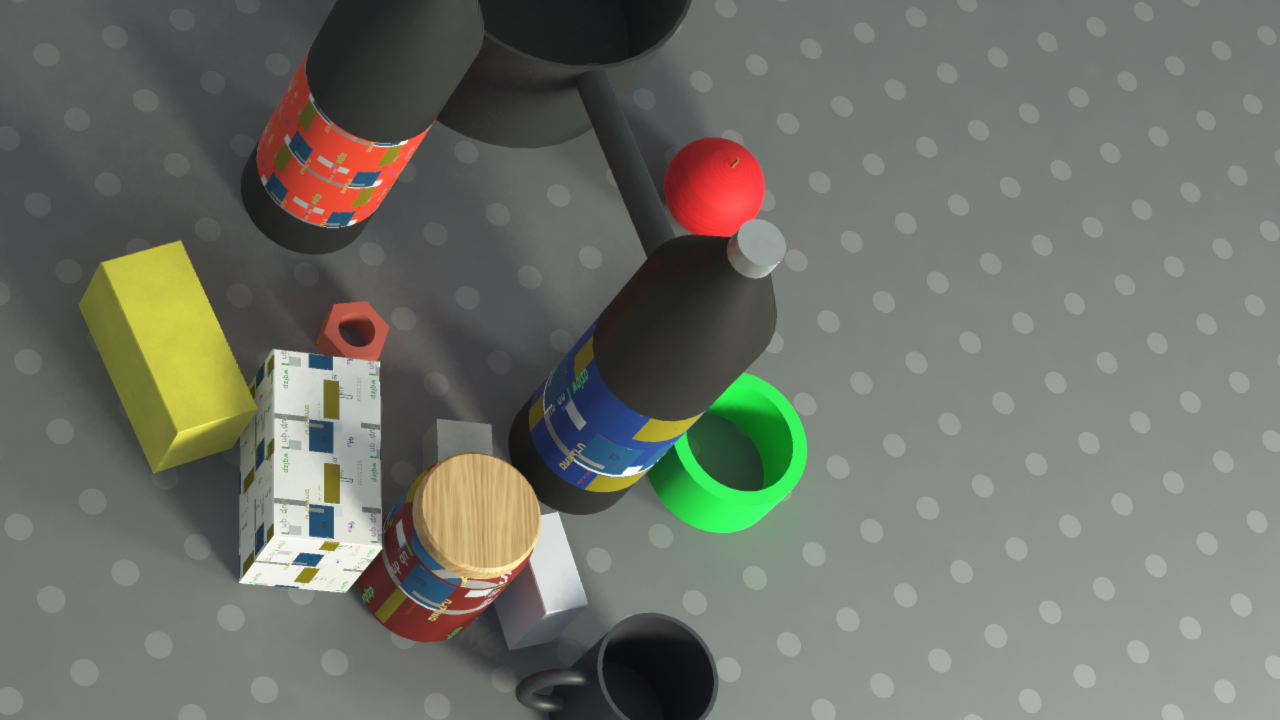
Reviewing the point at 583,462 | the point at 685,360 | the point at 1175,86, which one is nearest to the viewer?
the point at 685,360

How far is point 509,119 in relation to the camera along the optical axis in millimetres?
2053

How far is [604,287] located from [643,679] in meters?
0.28

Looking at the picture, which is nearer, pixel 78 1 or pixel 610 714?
pixel 610 714

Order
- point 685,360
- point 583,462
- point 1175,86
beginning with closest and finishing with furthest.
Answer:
point 685,360 < point 583,462 < point 1175,86

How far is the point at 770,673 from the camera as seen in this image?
199.5 cm

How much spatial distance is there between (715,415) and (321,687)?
1.143ft

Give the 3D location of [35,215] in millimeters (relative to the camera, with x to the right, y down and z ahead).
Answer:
(-381, -91, 1935)

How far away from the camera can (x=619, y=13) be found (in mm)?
2166

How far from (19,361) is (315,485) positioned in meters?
0.21

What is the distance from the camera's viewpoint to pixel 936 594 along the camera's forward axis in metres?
2.07

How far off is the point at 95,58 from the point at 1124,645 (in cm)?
79.8

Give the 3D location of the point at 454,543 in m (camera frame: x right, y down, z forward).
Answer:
(-0.109, 0.108, 1.810)

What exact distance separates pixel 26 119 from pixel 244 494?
11.28 inches

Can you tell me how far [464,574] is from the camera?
181.6cm

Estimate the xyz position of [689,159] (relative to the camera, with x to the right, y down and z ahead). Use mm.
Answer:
(33, -135, 2075)

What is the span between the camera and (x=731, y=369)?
5.912 ft

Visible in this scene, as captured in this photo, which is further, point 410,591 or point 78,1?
point 78,1

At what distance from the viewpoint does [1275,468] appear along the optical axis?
2220 millimetres

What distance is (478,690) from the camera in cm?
191.3

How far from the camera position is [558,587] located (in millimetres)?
1885

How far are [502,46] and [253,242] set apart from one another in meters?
0.20

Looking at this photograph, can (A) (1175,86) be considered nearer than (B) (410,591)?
No
